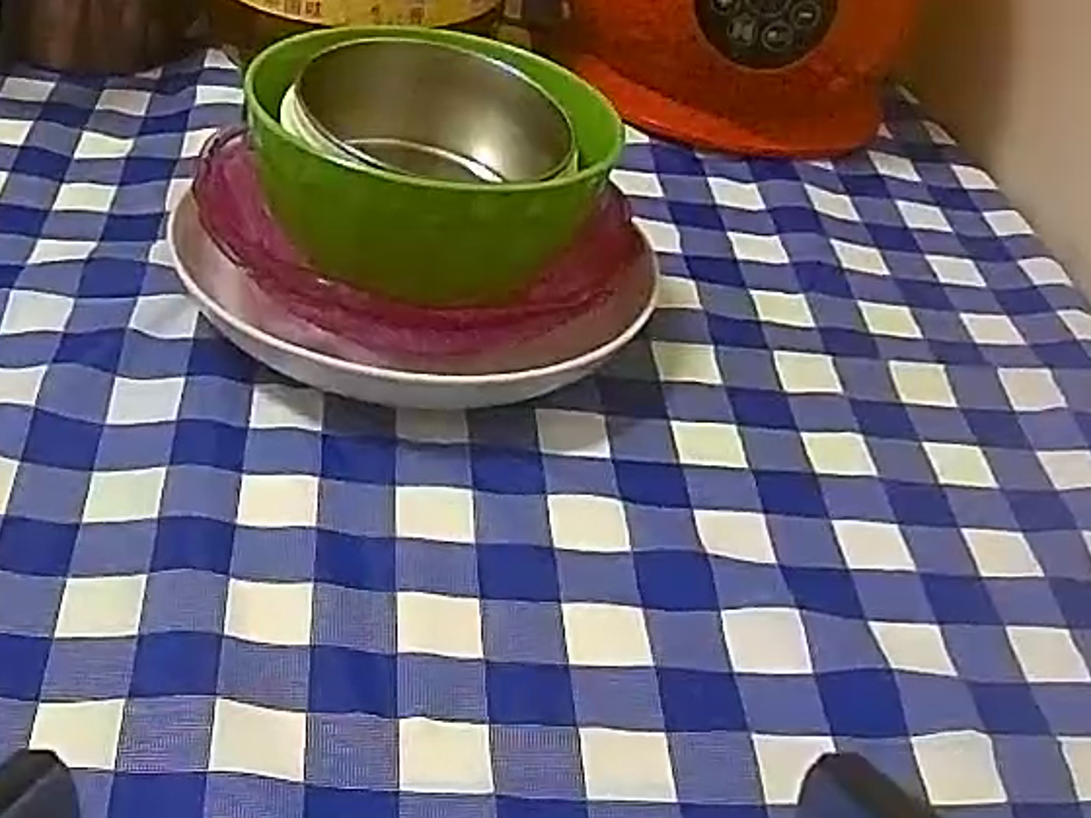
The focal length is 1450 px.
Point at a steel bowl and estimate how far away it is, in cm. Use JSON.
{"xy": [384, 100], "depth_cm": 60.1}
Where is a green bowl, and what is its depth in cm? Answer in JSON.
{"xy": [429, 240], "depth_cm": 52.7}
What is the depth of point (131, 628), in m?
0.450
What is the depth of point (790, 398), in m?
0.600
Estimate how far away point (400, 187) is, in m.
0.512
